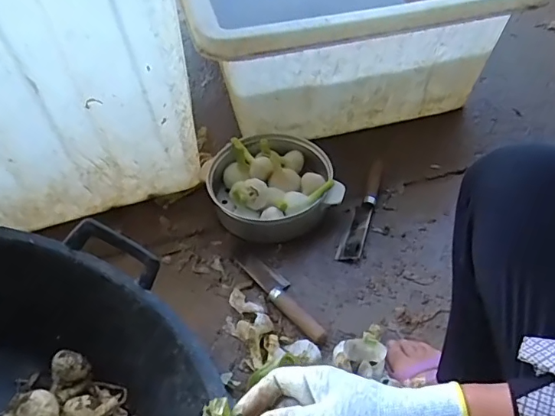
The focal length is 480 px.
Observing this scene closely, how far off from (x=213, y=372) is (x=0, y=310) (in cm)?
30.6

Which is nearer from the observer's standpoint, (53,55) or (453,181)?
(53,55)

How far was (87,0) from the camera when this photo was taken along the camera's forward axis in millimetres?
626

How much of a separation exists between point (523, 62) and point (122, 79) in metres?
0.898

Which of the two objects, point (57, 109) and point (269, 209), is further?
point (269, 209)

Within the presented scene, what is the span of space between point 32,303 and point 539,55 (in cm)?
116.9

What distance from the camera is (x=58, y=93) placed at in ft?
2.355

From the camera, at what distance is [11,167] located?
785mm

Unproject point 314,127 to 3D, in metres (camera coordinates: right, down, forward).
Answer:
(0.076, -0.166, 0.995)

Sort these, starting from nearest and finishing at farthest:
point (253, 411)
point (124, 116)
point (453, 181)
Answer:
point (253, 411), point (124, 116), point (453, 181)

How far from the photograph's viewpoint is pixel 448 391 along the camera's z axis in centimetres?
36.7

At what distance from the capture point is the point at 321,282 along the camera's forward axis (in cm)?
83.7

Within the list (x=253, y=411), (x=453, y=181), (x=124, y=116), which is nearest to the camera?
(x=253, y=411)

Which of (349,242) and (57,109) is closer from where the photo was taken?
(57,109)

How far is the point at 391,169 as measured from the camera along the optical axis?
0.955 meters

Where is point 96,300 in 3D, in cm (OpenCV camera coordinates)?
(-26.0, 13.4, 71.0)

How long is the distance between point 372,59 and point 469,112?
34.2cm

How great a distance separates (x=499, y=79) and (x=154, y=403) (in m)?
0.974

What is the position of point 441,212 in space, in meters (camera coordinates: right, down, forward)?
(0.312, 0.009, 0.910)

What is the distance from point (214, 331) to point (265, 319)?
8.8 centimetres

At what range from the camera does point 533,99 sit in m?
1.074

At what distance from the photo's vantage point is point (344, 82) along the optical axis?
90.6cm

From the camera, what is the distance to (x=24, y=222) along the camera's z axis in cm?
88.1
